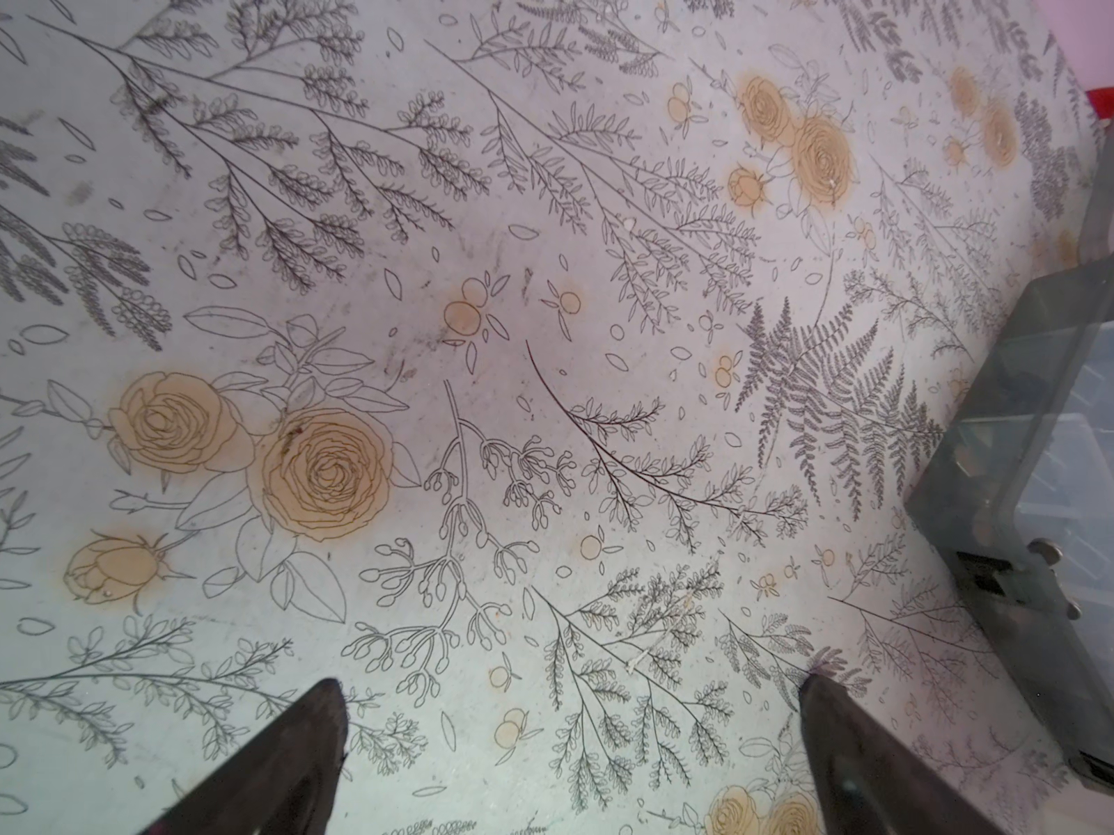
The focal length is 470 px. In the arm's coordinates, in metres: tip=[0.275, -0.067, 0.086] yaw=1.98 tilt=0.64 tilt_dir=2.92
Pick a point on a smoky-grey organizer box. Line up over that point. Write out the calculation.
Smoky-grey organizer box: at (1071, 502)
Spot straight below the gripper: (480, 598)
Offset right in the picture ≈ 0.312 m
Offset up in the picture ≈ 0.025 m
Picture right, in the arm's axes = (cos(yaw), sin(yaw)) = (cos(1.98), sin(1.98)) = (-0.398, 0.917)
Picture up, in the arm's axes = (-sin(yaw), cos(yaw)) = (-0.917, -0.398)
Move = offset right · picture right + offset up · picture up = 0.312 · (-0.398, 0.917) + 0.025 · (-0.917, -0.398) = (-0.147, 0.276) m
New position = tip + move = (0.275, -0.067) + (-0.147, 0.276) = (0.128, 0.209) m
Length of the move = √((-0.147)² + 0.276²) = 0.313 m
Lined up already (within 0.02 m)? 0.313 ≥ 0.02, so no
